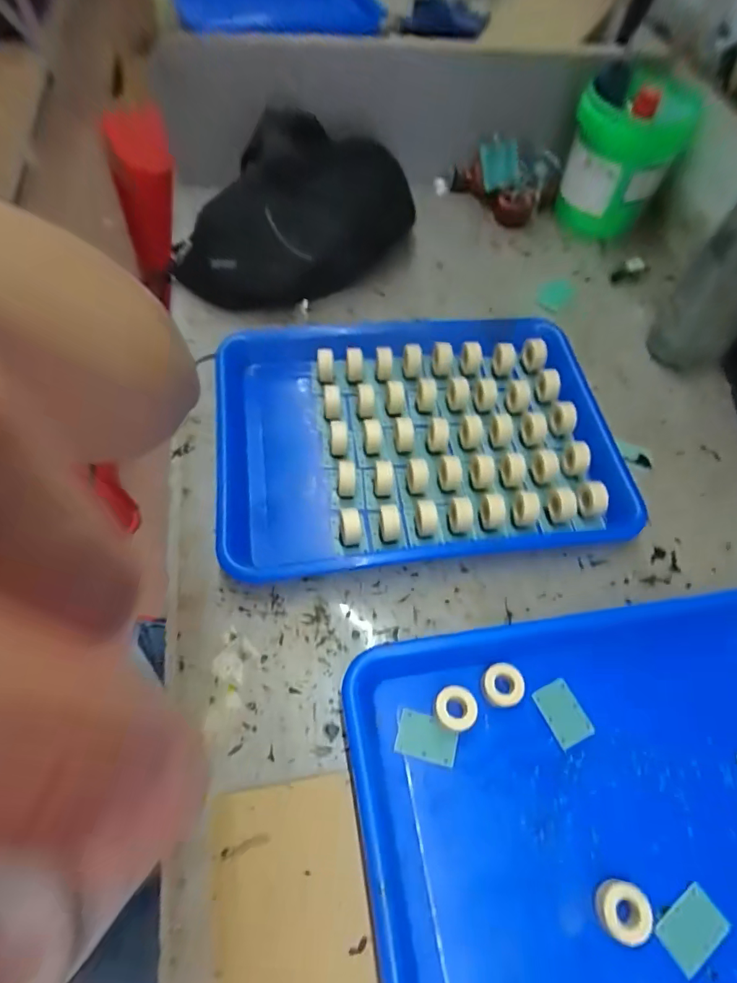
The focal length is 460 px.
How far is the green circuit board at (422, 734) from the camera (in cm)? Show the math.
Endpoints: (397, 731), (457, 745)
Physical size ≈ 4.1 cm
Size in the image = sqrt((457 - 397)^2 + (745 - 731)^2) = 62 px
Distance from the camera = focal length * physical size / size in the image = 460 * 4.1 / 62 = 30.4 cm
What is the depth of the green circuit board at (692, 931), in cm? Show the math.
Endpoints: (717, 906), (669, 957)
Physical size ≈ 4.0 cm
Size in the image = sqrt((717 - 669)^2 + (957 - 906)^2) = 70 px
Distance from the camera = focal length * physical size / size in the image = 460 * 4.0 / 70 = 26.3 cm
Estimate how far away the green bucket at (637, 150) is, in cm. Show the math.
Endpoints: (667, 72), (562, 226)
Physical size ≈ 21.8 cm
Size in the image = sqrt((667 - 562)^2 + (226 - 72)^2) = 186 px
Distance from the camera = focal length * physical size / size in the image = 460 * 21.8 / 186 = 53.9 cm
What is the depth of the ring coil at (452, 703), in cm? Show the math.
Endpoints: (456, 685), (456, 733)
Physical size ≈ 3.2 cm
Size in the image = 733 - 685 = 48 px
Distance from the camera = focal length * physical size / size in the image = 460 * 3.2 / 48 = 30.7 cm
